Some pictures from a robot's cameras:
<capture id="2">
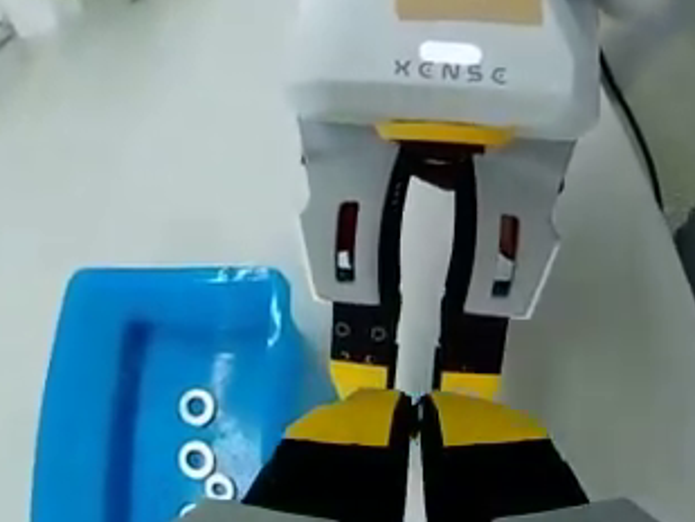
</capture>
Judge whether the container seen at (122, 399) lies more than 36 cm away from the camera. No.
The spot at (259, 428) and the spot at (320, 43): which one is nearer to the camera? The spot at (320, 43).
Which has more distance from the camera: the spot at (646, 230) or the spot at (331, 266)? The spot at (646, 230).
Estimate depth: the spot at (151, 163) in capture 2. 32.9 cm.
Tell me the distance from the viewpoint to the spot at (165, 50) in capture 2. 40.9 cm.
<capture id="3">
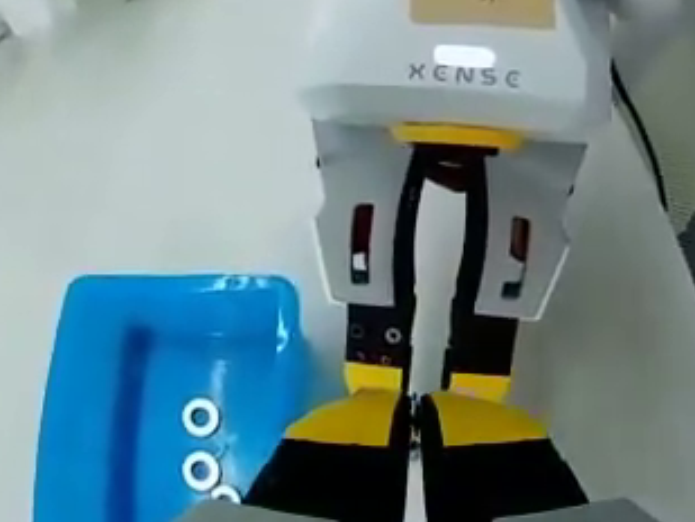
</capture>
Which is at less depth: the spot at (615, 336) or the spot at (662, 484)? The spot at (662, 484).
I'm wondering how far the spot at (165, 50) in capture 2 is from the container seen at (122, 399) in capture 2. 33.1 cm.
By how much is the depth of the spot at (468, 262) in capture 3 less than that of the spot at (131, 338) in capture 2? 9.9 cm.
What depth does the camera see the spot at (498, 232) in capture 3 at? 14.4 cm.
